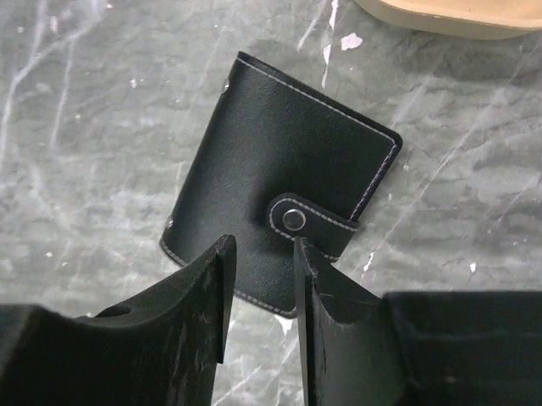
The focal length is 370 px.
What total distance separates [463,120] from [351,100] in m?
0.049

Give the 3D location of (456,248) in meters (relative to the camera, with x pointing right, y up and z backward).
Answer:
(0.088, -0.021, -0.172)

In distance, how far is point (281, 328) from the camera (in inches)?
8.09

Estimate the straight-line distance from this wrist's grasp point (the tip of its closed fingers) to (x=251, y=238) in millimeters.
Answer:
24

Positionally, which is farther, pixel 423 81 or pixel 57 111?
pixel 57 111

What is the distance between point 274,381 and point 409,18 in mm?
199

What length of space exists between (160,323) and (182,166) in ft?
0.442

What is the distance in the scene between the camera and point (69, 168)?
205 millimetres

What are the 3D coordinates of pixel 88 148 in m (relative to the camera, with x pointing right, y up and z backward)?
(-0.098, 0.029, -0.198)

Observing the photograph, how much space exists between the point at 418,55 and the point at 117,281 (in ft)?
0.657

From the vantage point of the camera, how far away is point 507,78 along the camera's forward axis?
0.147 meters

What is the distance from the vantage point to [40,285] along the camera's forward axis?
0.235m

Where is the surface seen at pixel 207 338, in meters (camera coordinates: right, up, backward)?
(-0.016, -0.035, -0.094)

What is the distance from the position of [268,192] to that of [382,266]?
0.070 m

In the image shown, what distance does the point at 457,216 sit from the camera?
16.7 centimetres

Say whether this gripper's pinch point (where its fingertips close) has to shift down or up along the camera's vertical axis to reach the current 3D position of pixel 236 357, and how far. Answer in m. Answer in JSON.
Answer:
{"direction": "down", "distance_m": 0.074}

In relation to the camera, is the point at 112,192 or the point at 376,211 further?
the point at 112,192

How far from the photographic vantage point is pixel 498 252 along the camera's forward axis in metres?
0.168

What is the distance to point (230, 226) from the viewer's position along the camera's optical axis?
0.174 m

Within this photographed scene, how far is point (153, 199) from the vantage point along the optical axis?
0.652 feet

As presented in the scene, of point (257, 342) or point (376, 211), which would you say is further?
point (257, 342)

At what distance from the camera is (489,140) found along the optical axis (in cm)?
15.5

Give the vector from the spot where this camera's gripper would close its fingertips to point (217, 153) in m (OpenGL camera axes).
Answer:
(-0.022, 0.041, -0.019)

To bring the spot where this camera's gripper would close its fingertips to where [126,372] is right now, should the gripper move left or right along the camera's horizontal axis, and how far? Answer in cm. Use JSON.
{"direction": "left", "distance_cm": 1.8}
